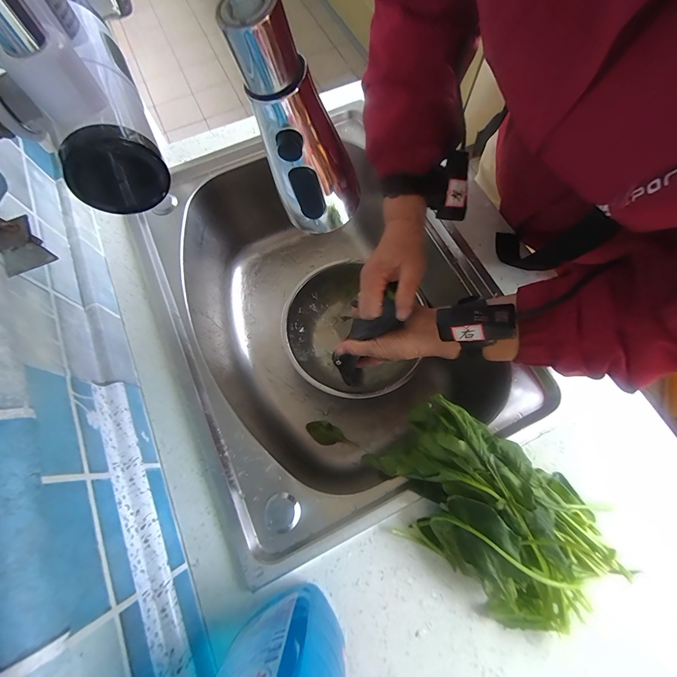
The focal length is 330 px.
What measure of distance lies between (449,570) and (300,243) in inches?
23.00

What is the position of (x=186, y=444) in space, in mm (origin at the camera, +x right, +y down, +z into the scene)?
(-171, 120, 371)

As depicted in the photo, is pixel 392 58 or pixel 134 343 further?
pixel 134 343

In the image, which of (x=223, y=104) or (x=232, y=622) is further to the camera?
(x=223, y=104)

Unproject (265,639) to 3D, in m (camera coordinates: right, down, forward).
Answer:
(-0.053, 0.218, 0.238)

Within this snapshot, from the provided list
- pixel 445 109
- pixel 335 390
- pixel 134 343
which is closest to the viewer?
pixel 445 109

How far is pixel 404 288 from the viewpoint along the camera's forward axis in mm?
352

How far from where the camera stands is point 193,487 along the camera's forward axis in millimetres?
354

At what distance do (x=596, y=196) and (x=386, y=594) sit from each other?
1.224 ft

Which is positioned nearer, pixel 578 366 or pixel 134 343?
pixel 578 366

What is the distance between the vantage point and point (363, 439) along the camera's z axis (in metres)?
0.544

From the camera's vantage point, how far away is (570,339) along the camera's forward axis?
0.296 m

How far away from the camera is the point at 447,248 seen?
1.498 ft

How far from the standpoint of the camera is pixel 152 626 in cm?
27.4

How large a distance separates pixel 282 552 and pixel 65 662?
225 mm

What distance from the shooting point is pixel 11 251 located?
20.8cm

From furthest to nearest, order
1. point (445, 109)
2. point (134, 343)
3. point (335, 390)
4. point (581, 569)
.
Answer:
point (335, 390), point (134, 343), point (445, 109), point (581, 569)

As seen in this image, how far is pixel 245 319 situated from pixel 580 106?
55.6 cm

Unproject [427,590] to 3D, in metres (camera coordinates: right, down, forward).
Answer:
(0.086, 0.246, 0.320)

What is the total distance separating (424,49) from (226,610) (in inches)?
22.31

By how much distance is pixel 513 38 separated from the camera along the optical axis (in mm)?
180

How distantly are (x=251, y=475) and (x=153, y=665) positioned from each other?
156 millimetres

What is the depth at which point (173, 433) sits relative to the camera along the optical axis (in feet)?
1.233
